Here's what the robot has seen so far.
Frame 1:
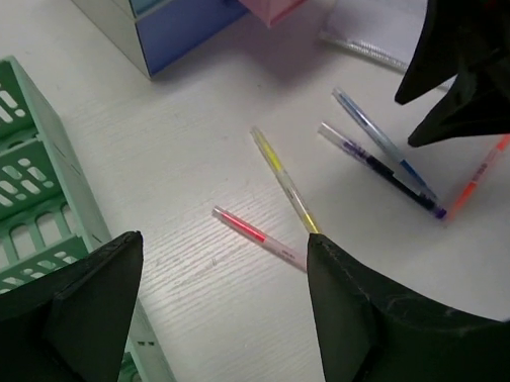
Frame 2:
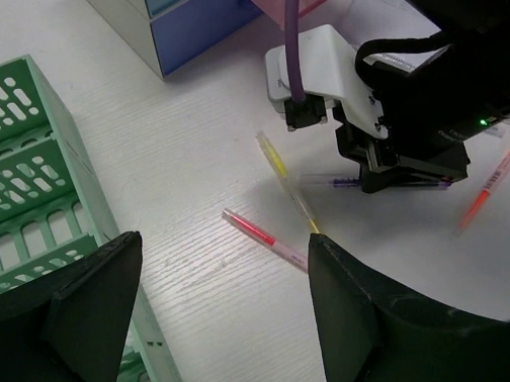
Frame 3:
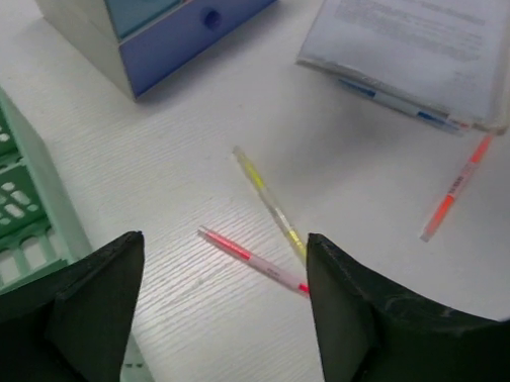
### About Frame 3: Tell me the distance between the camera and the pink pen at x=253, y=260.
~13.7 inches

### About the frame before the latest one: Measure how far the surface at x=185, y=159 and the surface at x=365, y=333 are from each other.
~12.4 inches

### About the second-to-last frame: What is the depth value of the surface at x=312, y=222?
~14.0 inches

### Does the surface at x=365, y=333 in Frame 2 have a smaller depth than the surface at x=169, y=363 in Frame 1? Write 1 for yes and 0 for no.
1

